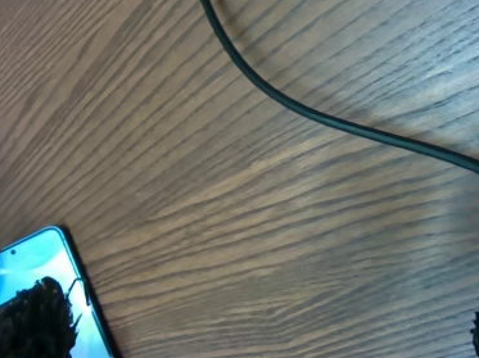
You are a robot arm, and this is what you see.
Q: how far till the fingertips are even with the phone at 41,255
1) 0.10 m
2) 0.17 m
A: 2
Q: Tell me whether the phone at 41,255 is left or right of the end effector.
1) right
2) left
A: 2
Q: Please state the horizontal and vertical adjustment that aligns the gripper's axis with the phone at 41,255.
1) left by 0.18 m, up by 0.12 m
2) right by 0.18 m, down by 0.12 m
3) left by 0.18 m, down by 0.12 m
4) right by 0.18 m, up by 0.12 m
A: 3
